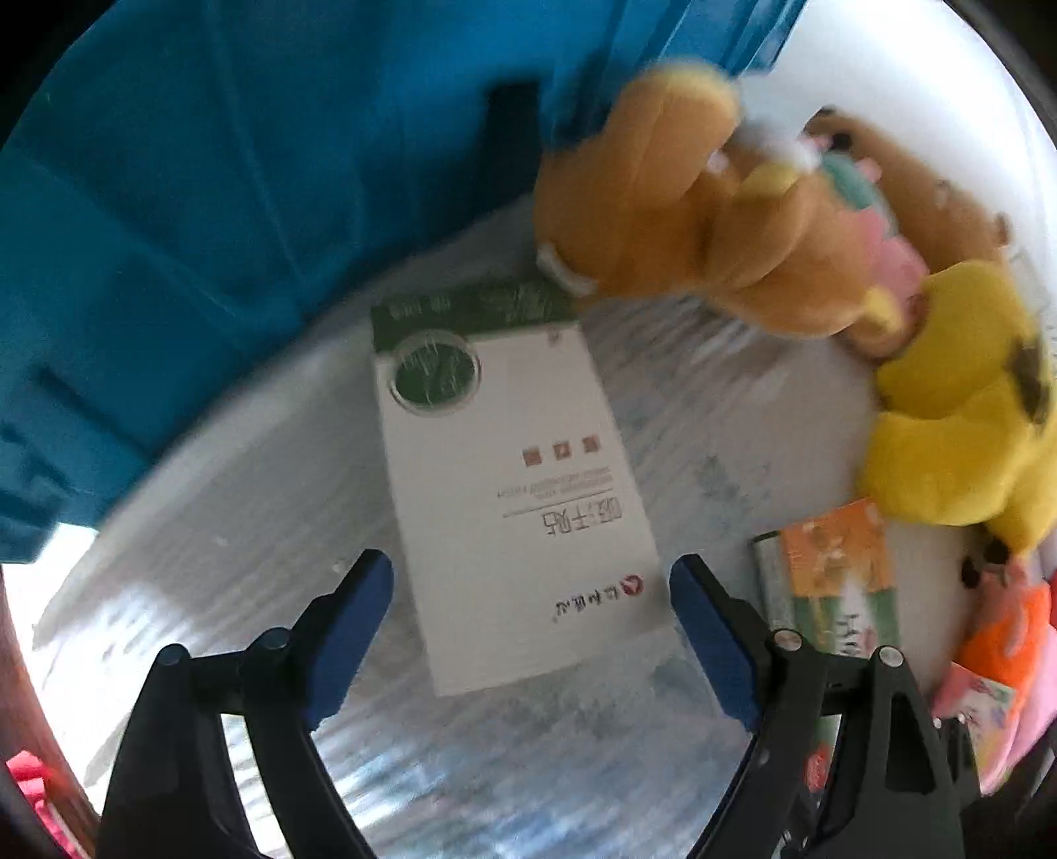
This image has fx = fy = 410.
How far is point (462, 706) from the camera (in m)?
0.130
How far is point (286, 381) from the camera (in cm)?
16.6
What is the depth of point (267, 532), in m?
0.143
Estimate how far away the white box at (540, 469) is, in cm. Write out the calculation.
Real size ≈ 7.3 cm
Endpoints: (393, 504), (624, 450)
Size in the image = √((624 - 393)² + (504 - 450)²) = 237 px
Depth = focal length × real size / size in the image = 410 × 7.3 / 237 = 12.6 cm
